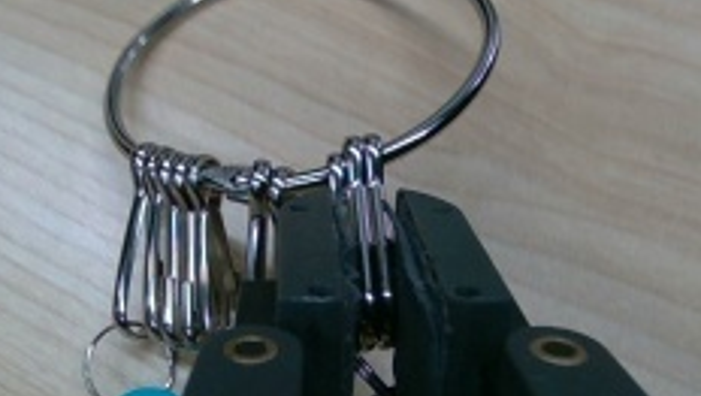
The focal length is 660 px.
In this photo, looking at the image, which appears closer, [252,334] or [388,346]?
[252,334]

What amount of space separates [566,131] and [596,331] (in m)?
0.049

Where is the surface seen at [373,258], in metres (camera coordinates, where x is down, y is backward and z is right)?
(0.010, -0.104, 0.003)

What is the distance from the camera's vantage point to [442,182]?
154mm

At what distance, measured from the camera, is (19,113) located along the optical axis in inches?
6.14

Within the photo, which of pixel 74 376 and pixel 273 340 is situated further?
pixel 74 376

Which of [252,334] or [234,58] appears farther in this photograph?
[234,58]

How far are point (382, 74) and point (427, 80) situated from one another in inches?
0.45

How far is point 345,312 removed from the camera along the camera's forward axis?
3.13 inches

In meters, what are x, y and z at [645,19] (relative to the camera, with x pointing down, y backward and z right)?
(-0.047, -0.179, 0.078)

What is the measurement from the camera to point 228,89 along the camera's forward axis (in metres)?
0.162

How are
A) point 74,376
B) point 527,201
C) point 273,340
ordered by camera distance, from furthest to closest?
1. point 527,201
2. point 74,376
3. point 273,340

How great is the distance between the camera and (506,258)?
14.7cm

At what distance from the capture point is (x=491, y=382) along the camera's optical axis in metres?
0.078

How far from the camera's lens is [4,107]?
15.7cm

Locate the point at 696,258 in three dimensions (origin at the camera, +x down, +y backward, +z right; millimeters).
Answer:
(13, -150, 76)

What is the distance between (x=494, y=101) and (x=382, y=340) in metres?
0.085

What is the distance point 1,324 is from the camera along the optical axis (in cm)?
13.4

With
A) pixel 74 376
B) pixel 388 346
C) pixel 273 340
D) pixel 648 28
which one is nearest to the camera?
pixel 273 340

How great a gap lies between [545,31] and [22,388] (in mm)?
151

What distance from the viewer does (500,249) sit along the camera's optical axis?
5.81 inches

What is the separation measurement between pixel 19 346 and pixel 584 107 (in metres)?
0.141

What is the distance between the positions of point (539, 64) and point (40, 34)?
0.423 ft
